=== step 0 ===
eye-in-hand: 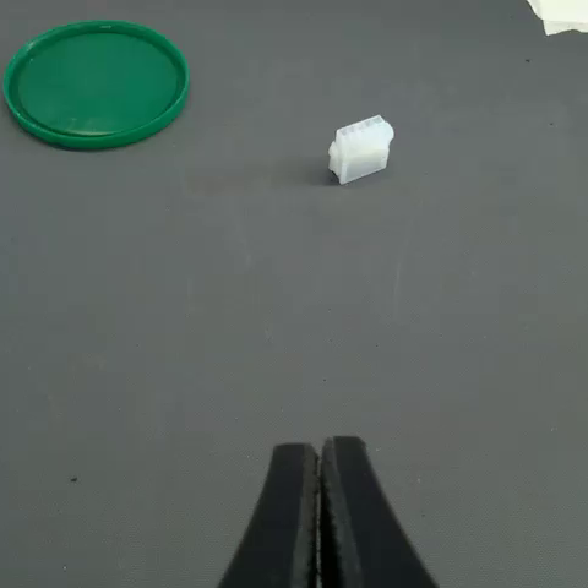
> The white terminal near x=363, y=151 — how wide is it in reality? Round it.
~3 cm
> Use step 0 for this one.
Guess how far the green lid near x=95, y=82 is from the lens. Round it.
~37 cm
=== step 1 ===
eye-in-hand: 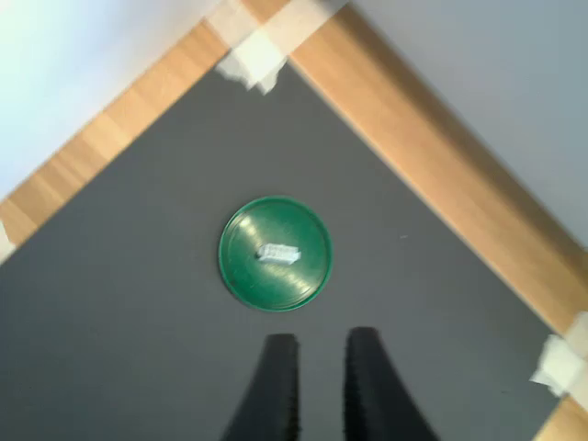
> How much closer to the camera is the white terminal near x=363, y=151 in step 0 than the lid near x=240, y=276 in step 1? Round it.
7 cm
